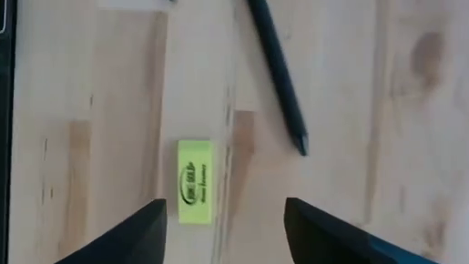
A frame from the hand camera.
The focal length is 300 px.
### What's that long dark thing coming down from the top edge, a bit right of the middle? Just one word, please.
Pen

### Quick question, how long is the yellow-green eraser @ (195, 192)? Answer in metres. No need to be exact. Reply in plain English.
From one end to the other, the yellow-green eraser @ (195, 192) is roughly 0.05 m.

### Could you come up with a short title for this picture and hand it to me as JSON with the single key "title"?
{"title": "Reaching Toward a Bright Block on a Wooden Surface"}

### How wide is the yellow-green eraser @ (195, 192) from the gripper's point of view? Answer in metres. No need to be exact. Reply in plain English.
A grasp on the yellow-green eraser @ (195, 192) requires a jaw opening of about 0.02 m.

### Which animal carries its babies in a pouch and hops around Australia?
The kangaroo carries its babies in a pouch and hops around Australia.

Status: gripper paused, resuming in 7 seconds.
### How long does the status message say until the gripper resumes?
7 seconds

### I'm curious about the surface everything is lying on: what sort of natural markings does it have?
Wood grain with brown knots

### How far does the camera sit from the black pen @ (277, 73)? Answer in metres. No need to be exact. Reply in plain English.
The camera sees the black pen @ (277, 73) at a depth of 0.17 m.

